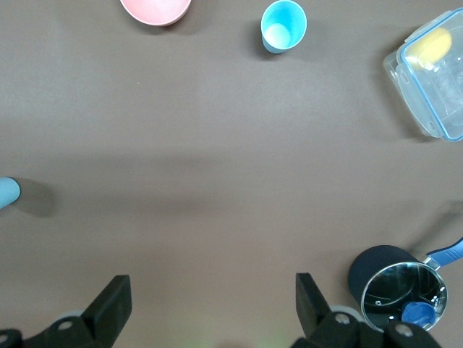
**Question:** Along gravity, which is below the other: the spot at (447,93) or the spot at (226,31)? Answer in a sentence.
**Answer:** The one that's lower is the spot at (226,31).

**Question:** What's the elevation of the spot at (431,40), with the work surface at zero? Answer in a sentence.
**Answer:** Relative to the work surface, the height of the spot at (431,40) is 0.060m.

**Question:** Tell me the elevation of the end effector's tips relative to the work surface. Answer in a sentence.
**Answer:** The tool tip's height over the work surface is 0.436m.

